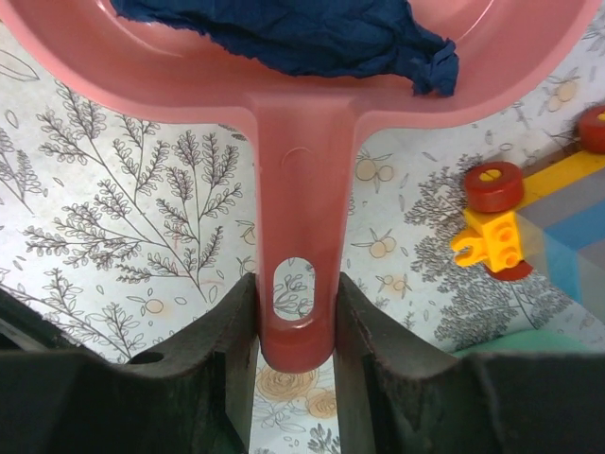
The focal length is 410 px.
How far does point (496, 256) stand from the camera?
206 mm

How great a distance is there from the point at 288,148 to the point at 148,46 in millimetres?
50

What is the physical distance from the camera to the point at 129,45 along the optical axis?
0.109 metres

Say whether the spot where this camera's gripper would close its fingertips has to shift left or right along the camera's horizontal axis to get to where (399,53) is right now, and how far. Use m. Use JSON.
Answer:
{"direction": "right", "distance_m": 0.030}

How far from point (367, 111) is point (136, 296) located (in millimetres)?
161

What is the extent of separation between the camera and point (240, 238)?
8.08 inches

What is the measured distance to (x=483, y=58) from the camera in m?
0.114

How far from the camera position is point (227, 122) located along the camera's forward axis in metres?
0.101

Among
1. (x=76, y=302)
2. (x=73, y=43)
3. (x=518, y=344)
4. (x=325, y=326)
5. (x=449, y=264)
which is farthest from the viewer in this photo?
(x=518, y=344)

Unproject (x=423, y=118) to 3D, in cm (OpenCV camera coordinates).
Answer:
(3.1, -2.7, 10.4)

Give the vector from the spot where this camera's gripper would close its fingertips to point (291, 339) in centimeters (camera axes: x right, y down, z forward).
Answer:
(-0.1, 1.6, -1.7)

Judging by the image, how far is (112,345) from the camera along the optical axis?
220 mm

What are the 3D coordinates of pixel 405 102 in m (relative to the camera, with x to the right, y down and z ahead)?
(0.027, -0.032, 0.107)

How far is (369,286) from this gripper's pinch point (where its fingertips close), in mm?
96

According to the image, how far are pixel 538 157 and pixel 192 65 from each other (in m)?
0.187

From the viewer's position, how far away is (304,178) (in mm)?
108

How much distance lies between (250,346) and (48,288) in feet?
0.480

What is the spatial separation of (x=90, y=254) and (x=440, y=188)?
0.585 feet

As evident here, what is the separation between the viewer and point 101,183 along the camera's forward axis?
17.9cm

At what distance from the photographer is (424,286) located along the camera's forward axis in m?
0.244

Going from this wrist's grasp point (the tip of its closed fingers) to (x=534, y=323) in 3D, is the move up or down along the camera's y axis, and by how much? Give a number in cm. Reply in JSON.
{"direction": "down", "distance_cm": 4.6}

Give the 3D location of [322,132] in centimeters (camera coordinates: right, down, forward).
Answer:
(0.5, -2.4, 10.4)

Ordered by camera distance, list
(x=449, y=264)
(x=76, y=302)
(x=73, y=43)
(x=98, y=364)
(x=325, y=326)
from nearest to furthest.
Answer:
1. (x=98, y=364)
2. (x=73, y=43)
3. (x=325, y=326)
4. (x=76, y=302)
5. (x=449, y=264)

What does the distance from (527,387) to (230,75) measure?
0.339 feet

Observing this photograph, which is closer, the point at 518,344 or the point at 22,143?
the point at 22,143

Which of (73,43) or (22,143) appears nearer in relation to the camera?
(73,43)

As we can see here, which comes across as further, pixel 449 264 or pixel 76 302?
pixel 449 264
